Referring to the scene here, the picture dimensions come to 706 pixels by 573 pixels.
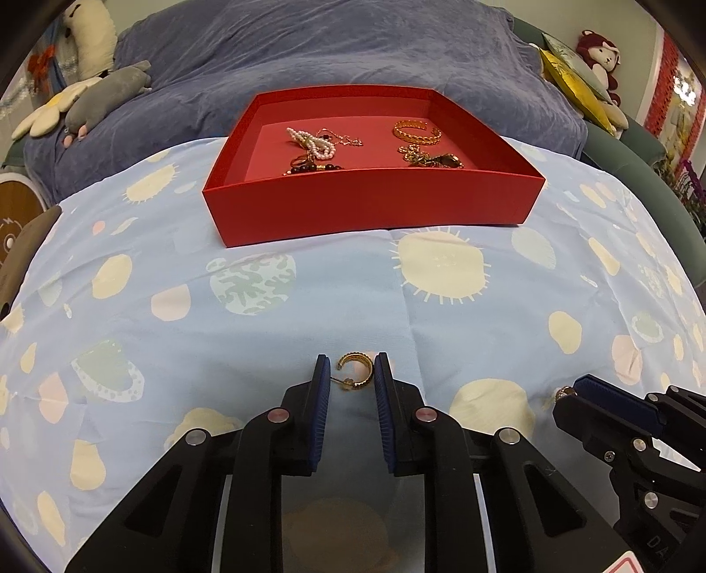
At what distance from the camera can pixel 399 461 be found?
0.210 ft

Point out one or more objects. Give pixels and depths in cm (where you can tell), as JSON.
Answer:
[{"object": "pale blue cloth", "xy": [309, 309], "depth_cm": 14.8}, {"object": "purple-grey blanket", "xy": [353, 57]}, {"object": "yellow cushion", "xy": [569, 75]}]

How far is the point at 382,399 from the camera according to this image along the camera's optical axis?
9.3cm

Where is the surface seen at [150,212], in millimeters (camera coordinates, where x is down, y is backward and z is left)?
(-80, -197, 193)

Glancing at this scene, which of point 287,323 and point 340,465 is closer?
point 340,465

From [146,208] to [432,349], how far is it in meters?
0.276

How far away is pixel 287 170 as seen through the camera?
23.0 centimetres

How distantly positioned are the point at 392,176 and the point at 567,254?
17.7cm

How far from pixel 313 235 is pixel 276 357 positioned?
0.087 m

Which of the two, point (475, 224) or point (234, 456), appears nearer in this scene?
point (234, 456)

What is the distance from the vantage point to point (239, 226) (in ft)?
0.527

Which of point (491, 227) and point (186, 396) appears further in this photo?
point (491, 227)

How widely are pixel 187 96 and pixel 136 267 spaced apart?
2.393ft

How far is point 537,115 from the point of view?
637 millimetres

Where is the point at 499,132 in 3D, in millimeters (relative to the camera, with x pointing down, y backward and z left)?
(-526, -674, -465)

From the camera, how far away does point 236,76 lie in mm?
559

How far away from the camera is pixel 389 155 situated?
0.252m

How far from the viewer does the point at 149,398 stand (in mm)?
110
